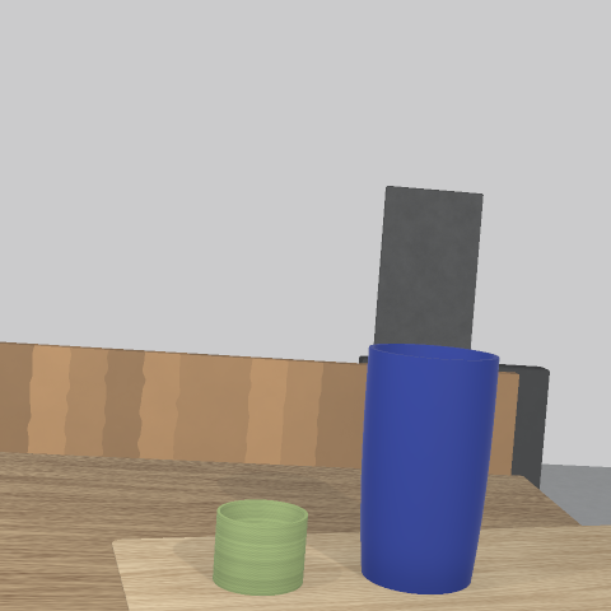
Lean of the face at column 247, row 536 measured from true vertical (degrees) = 0
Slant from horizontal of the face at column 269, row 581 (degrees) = 90
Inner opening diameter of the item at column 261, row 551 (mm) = 74
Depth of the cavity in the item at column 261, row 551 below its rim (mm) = 57
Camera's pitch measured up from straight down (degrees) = 86
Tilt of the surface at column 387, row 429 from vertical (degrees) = 1
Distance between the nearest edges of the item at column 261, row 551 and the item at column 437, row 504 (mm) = 52
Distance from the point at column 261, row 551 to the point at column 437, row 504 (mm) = 153
